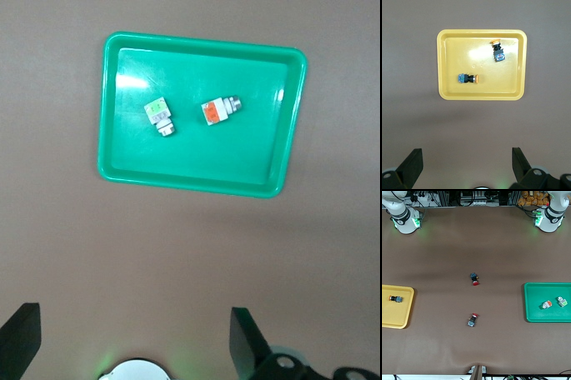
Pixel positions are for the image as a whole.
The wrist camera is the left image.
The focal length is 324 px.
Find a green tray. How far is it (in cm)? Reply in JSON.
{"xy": [199, 185], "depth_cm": 59.1}
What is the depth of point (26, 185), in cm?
62.9
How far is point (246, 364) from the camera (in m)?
0.12
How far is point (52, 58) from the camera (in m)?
0.56
